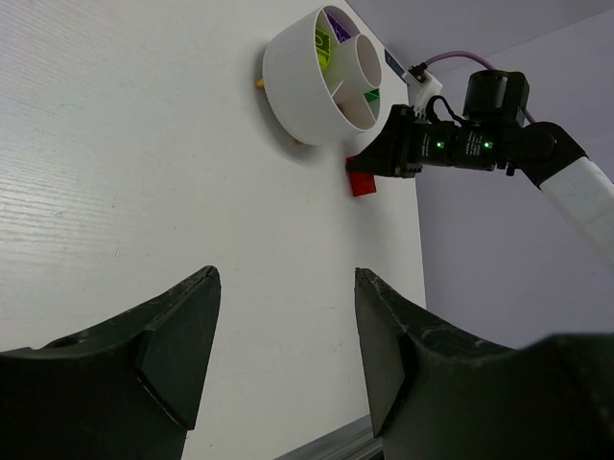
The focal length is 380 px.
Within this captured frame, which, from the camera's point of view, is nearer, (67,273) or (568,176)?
(67,273)

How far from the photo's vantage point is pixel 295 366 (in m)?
0.438

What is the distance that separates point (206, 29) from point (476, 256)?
25.95 inches

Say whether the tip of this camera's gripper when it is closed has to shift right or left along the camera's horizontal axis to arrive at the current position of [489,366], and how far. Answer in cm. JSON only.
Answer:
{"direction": "right", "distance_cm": 2.7}

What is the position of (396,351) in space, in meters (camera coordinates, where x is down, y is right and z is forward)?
(0.025, 0.021, 0.080)

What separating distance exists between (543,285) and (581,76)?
0.406 meters

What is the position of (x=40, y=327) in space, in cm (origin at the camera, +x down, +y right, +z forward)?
(6.2, -17.2, 24.8)

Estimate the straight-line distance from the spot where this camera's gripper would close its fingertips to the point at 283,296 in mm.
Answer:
295

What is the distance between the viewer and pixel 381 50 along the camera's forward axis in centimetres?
78.3

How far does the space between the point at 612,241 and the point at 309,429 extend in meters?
0.394

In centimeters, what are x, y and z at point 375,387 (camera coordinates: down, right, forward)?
(4.2, 2.1, 10.3)

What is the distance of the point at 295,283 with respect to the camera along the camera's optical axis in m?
0.458

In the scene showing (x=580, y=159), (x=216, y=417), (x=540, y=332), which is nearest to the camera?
(x=216, y=417)

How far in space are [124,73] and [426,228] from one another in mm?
704

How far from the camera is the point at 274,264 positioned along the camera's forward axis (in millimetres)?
436

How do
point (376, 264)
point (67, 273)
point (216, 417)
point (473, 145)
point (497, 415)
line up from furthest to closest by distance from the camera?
point (376, 264), point (473, 145), point (216, 417), point (67, 273), point (497, 415)

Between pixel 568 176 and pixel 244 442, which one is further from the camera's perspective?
pixel 568 176

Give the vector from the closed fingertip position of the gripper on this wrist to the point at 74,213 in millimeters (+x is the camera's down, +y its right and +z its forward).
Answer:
(-32, -160, 124)

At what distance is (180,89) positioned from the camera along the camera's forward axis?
1.192 ft

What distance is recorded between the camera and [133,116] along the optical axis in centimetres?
32.1

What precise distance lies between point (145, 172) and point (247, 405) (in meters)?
0.246

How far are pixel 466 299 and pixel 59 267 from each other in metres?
0.740

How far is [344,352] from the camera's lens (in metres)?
0.522

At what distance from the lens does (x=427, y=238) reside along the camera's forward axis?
0.851 metres

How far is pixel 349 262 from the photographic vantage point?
22.17 inches

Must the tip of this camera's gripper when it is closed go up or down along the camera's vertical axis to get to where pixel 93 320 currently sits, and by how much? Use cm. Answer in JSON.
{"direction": "down", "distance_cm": 4.7}

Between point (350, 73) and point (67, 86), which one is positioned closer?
point (67, 86)
